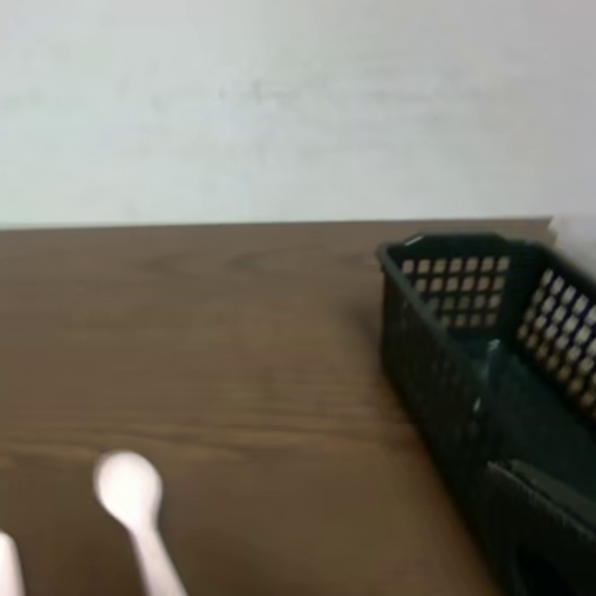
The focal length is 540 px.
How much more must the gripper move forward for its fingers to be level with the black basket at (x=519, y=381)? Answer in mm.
~243 mm

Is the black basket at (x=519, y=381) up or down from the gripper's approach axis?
down

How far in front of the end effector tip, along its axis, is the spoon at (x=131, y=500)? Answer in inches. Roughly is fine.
~6 in

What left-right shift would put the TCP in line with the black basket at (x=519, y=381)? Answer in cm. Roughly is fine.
right 21 cm

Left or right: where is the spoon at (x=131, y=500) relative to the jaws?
left

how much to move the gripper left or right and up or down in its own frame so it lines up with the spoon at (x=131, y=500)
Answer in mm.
left 49 mm, then down 153 mm

